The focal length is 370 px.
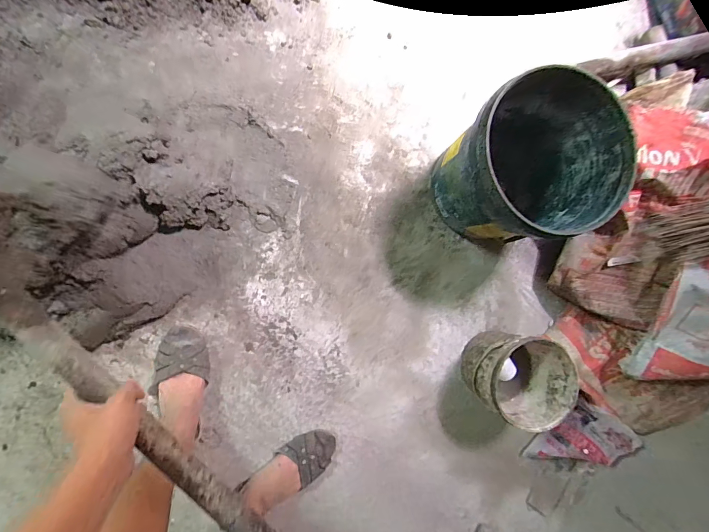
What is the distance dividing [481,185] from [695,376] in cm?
68.0

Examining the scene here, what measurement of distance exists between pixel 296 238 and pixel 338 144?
25.8 cm

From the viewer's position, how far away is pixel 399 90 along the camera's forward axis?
3.136ft

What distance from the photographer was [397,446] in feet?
3.08

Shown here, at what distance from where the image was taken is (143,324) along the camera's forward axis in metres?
0.83

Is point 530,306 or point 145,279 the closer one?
point 145,279

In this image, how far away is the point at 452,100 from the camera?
3.202 feet

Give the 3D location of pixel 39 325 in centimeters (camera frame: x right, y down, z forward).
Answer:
(-35.4, 6.7, 41.8)

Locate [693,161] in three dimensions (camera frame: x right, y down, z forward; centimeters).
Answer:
(71.9, -22.1, 78.8)

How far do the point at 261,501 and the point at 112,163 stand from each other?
2.481 feet

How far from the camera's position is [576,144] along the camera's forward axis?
82.3cm

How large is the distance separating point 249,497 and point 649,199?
1.10m

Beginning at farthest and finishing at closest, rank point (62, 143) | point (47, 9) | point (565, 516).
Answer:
1. point (565, 516)
2. point (47, 9)
3. point (62, 143)

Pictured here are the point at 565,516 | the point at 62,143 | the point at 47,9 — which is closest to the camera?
the point at 62,143

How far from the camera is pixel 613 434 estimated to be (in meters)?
0.90

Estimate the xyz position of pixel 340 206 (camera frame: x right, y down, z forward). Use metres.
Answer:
(-0.035, -0.148, 0.922)

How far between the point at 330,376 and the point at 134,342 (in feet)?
1.49

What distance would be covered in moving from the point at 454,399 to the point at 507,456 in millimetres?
207

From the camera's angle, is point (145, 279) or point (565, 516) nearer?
point (145, 279)

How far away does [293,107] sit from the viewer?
91.2 cm

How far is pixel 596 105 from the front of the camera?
736mm

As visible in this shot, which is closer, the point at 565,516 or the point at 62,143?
the point at 62,143

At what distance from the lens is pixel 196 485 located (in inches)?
16.48
